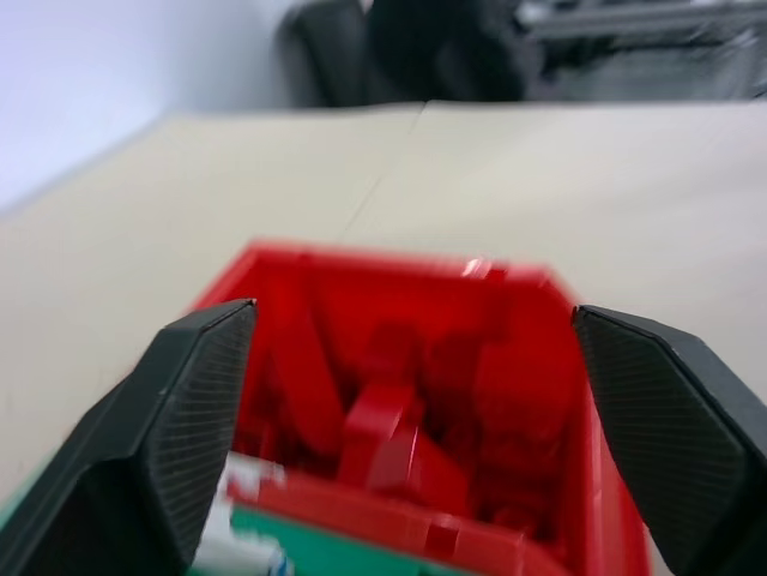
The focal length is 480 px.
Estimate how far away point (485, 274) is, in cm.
19.0
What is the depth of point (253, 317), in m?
0.10
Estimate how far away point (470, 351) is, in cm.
20.1
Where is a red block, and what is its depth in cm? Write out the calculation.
Position in the image: (307, 387)
Opposite edges: (285, 325), (330, 455)
Span in the image = sqrt((330 - 285)^2 + (455 - 325)^2) = 138 px
Physical span: about 6.0 cm
Distance from the camera = focal length * physical span / span in the image = 480 * 6.0 / 138 = 20.9 cm
